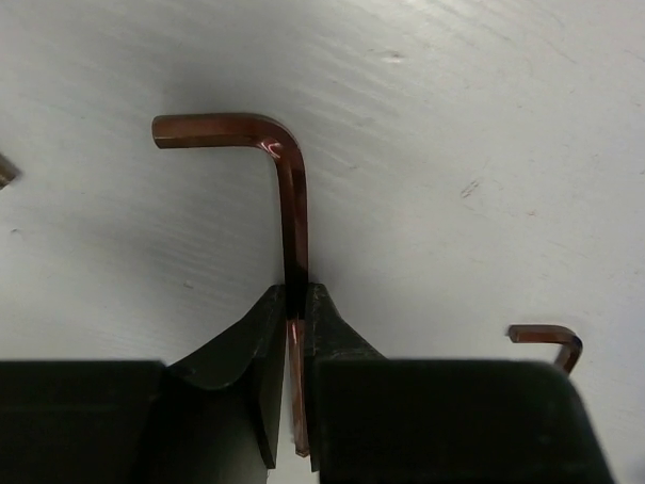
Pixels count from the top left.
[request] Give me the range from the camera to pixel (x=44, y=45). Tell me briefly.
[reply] Around 3.7 in.
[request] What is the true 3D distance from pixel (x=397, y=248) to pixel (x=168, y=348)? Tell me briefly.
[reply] It's about 3.5 in.
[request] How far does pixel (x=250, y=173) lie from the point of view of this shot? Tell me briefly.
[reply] It's about 4.6 in away.
